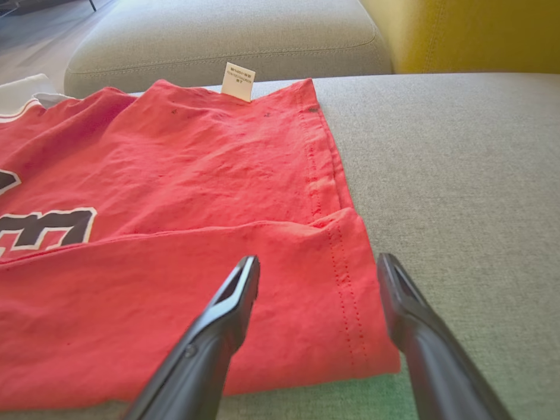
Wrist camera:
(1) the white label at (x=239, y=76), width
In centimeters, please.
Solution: 2.5 centimeters
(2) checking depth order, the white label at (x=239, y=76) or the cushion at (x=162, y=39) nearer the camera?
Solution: the white label
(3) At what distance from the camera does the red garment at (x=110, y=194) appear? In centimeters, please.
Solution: 17.8 centimeters
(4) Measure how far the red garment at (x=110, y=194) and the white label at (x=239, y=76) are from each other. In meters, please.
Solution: 0.152 meters
